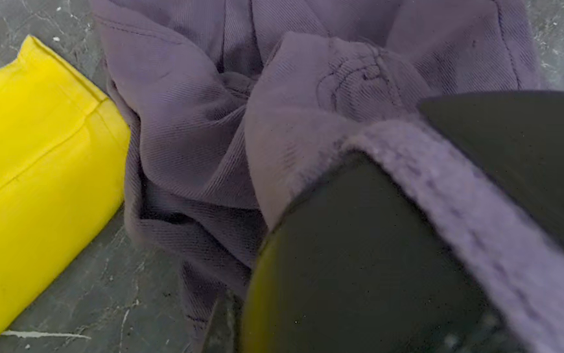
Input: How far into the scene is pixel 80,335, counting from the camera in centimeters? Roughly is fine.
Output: In camera coordinates, pixel 80,335 has a depth of 27 centimetres.
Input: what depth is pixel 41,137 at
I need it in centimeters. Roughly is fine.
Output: Relative to the camera, pixel 41,137 sits at a depth of 29 centimetres.
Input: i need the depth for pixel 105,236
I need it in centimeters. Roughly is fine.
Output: The camera's distance to pixel 105,236 comes out to 28 centimetres.
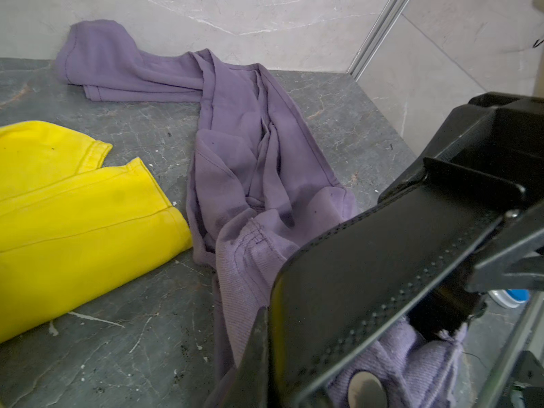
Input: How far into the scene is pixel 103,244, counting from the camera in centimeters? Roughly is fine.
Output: In camera coordinates, pixel 103,244 has a depth of 27 centimetres.
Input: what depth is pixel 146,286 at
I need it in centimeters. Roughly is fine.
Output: Relative to the camera, pixel 146,286 sits at a depth of 27 centimetres.
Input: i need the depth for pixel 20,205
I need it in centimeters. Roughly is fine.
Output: The camera's distance to pixel 20,205 comes out to 26 centimetres.
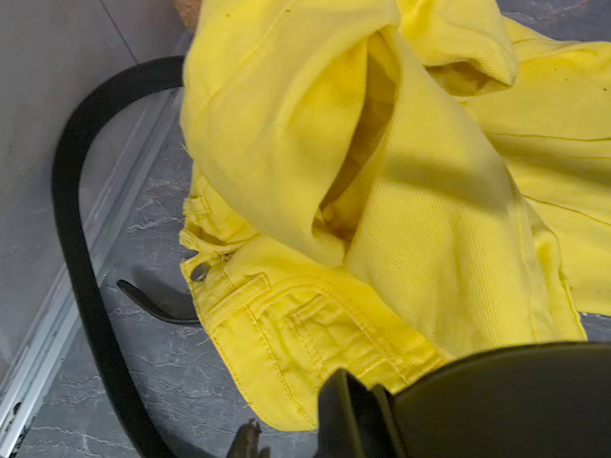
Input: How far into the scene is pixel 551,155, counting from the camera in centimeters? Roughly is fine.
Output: In camera coordinates, pixel 551,155 has a depth of 33 centimetres.
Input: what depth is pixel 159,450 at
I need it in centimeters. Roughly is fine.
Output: Relative to the camera, pixel 159,450 sits at a depth of 26 centimetres.
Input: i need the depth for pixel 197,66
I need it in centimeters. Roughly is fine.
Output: The camera's distance to pixel 197,66 comes out to 18 centimetres.
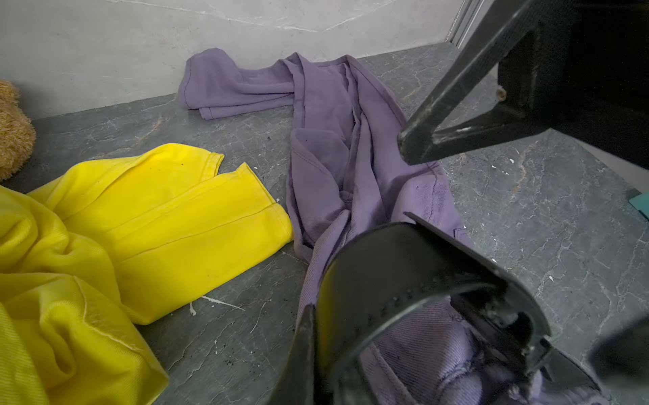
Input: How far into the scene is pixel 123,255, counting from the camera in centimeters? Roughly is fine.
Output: In camera coordinates, pixel 123,255 has a depth of 28 centimetres.
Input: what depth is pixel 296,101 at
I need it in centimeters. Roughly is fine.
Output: Relative to the camera, pixel 296,101 sits at a depth of 44 centimetres.
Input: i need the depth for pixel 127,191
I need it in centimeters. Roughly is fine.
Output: The camera's distance to pixel 127,191 comes out to 33 centimetres.
